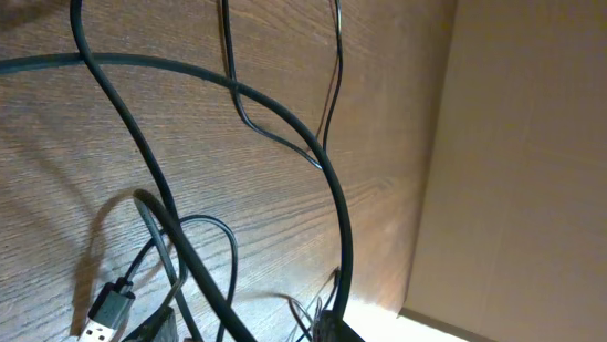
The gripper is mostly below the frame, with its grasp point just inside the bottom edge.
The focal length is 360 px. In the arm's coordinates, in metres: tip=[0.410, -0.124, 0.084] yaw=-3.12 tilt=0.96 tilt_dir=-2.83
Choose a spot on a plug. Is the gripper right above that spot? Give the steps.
Plug: pixel (110, 310)
Where the gripper would land: (64, 246)
Gap right in the picture ≈ 0.012 m
Gap up in the picture ≈ -0.032 m
Picture right, in the arm's axes = (cos(yaw), sin(yaw)) = (cos(-3.12), sin(-3.12)) = (-1.000, -0.022)
Picture up, in the arm's axes = (-sin(yaw), cos(yaw)) = (0.022, -1.000)
Move = gap right * picture right + gap up * picture up = 0.012 * (-1.000, -0.022) + (-0.032) * (0.022, -1.000) = (-0.013, 0.032) m
Target = tip + move = (0.410, -0.124) + (-0.013, 0.032) = (0.397, -0.092) m
Length of the move = sqrt((-0.013)^2 + 0.032^2) = 0.035 m
Lined up (within 0.02 m)? 0.035 >= 0.02, so no
